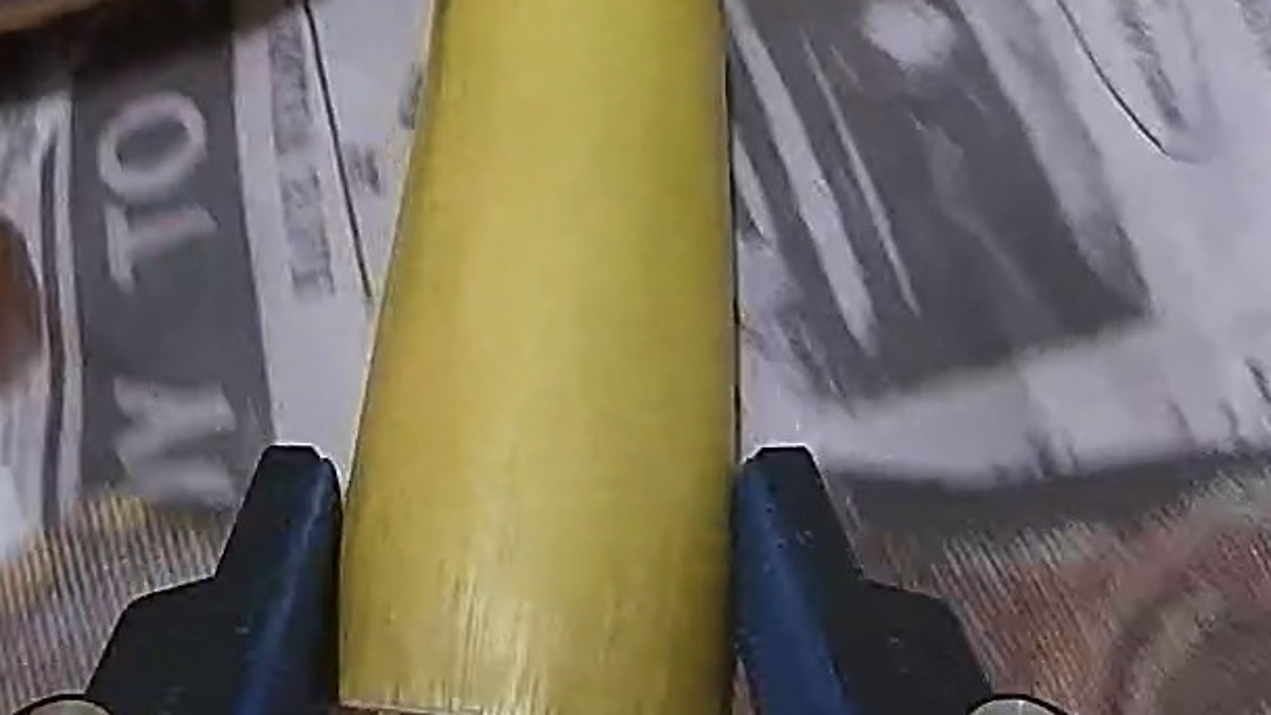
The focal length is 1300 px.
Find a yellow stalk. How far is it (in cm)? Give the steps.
Position in the image: (563, 297)
Opposite edges: (378, 311), (739, 331)
Span in the image = sqrt((739 - 378)^2 + (331 - 311)^2) = 362 px
True span: about 3.6 cm
Depth = focal length * true span / span in the image = 1300 * 3.6 / 362 = 12.9 cm
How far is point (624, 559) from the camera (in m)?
0.108
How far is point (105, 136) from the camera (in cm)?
16.7
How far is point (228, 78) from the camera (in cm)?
17.1
